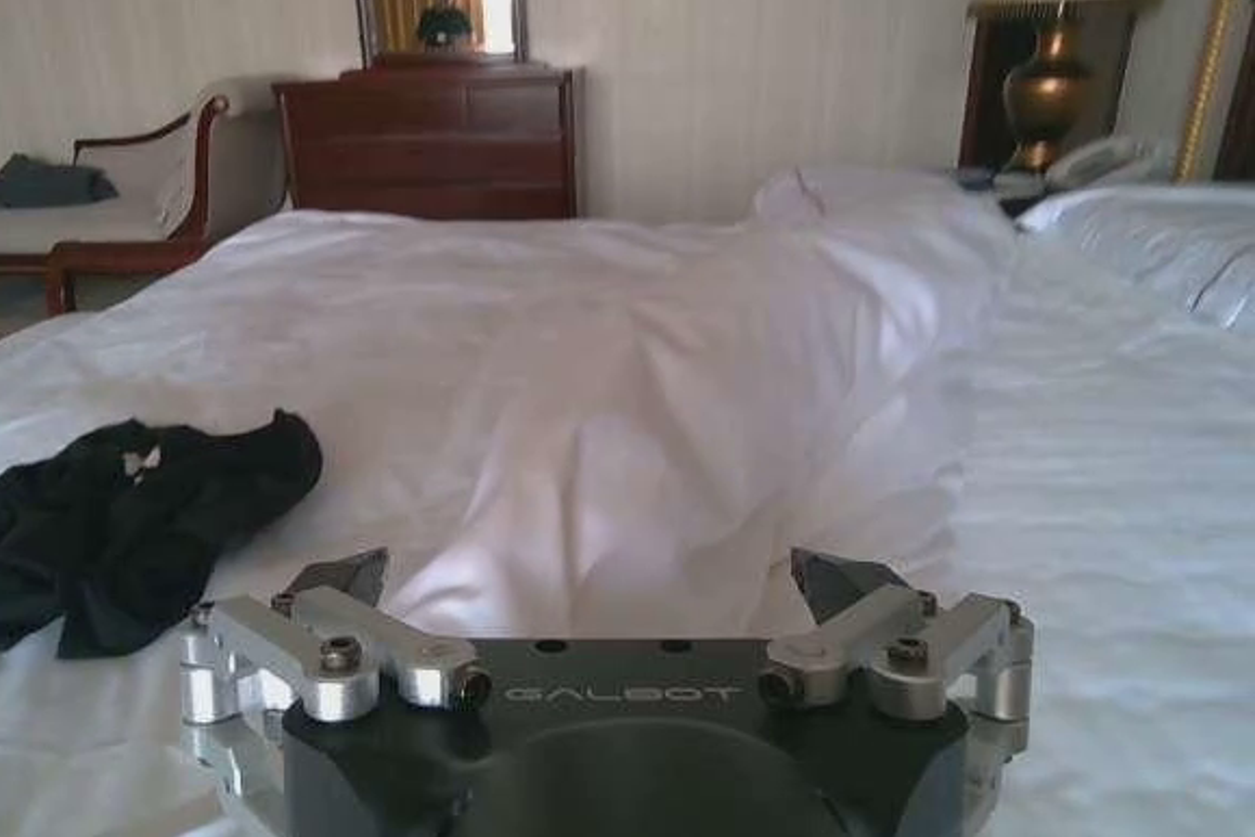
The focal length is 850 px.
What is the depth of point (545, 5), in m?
3.455
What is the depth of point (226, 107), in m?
3.024
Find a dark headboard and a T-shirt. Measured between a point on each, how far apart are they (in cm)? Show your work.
Dark headboard: at (434, 142), depth ≈ 324.1 cm
T-shirt: at (443, 27), depth ≈ 351.1 cm
Offset in the image plane ≈ 55.2 cm
Depth offset = 351.1 − 324.1 = 27.0 cm
Straight-line distance = √(offset in the image plane² + depth offset²) = √(55.2² + 27.0²) = 61.4 cm
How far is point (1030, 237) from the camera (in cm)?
166.2
